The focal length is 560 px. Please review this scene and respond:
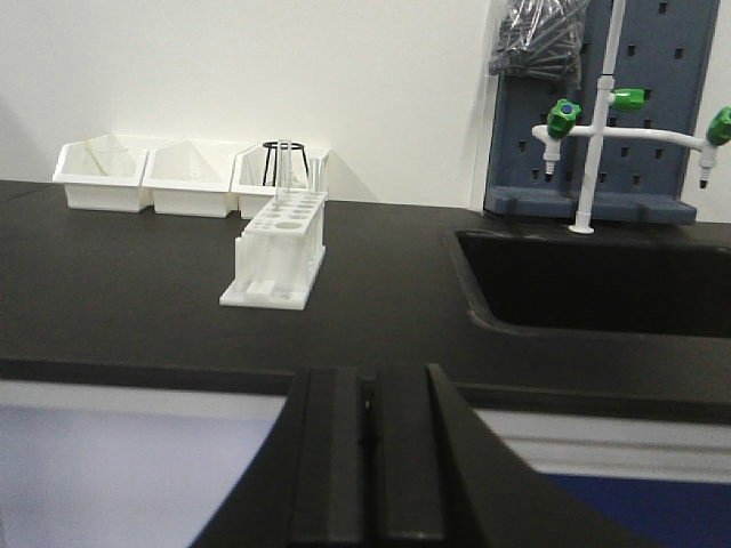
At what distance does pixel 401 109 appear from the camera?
3.901ft

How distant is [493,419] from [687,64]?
0.937m

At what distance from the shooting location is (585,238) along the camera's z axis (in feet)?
3.441

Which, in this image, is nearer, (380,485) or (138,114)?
(380,485)

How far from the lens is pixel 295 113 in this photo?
1.199m

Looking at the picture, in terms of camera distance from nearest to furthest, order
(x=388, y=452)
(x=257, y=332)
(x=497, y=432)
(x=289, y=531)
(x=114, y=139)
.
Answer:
(x=289, y=531), (x=388, y=452), (x=497, y=432), (x=257, y=332), (x=114, y=139)

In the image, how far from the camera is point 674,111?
1149 millimetres

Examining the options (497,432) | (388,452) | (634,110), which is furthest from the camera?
(634,110)

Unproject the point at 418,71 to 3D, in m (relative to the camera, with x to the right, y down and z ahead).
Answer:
(0.108, -0.381, 1.165)

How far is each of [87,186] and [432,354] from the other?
2.506ft

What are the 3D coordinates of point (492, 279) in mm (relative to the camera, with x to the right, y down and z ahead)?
(236, 41, 1056)

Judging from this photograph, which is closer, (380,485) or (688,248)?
(380,485)

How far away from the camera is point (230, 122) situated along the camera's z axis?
120.9 cm

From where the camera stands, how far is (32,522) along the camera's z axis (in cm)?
90.6

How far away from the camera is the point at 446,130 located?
1199 mm

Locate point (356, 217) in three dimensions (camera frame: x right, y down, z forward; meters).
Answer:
(-0.017, -0.077, 1.106)

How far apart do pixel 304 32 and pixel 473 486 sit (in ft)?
3.885

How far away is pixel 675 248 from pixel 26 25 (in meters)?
1.333

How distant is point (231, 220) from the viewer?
1019 mm

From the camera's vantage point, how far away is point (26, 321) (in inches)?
23.73

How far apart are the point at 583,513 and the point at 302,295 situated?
24.36 inches

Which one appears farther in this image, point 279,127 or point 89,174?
point 279,127

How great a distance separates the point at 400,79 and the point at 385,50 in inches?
2.49
